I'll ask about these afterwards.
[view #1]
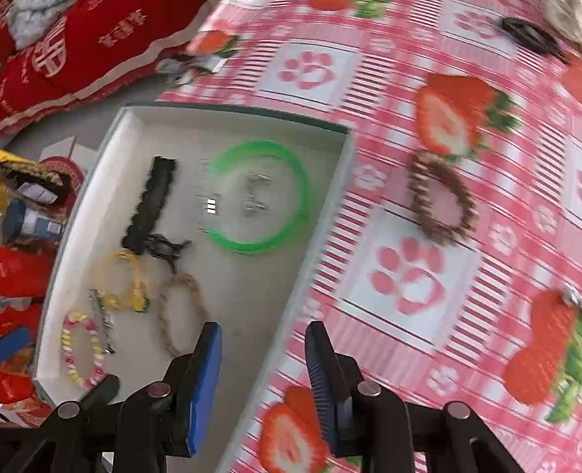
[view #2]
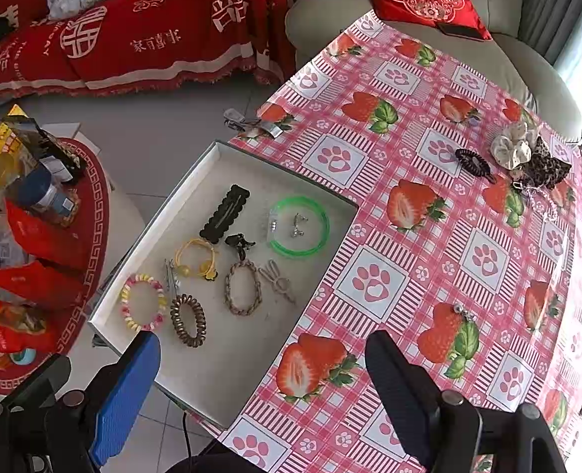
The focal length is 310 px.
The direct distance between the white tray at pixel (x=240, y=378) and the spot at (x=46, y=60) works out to 1582 mm.
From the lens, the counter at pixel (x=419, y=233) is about 377 mm away.
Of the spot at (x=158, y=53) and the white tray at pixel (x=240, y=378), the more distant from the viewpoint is the spot at (x=158, y=53).
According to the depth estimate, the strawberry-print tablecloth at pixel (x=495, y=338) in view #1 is 150 mm from the camera.
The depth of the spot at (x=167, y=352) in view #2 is 317 mm.
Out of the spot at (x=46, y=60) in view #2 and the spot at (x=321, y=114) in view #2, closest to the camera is the spot at (x=321, y=114) in view #2.
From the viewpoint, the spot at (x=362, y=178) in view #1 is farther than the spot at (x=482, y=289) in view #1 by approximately 37 mm.
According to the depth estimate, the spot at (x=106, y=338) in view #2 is 296 mm from the camera.
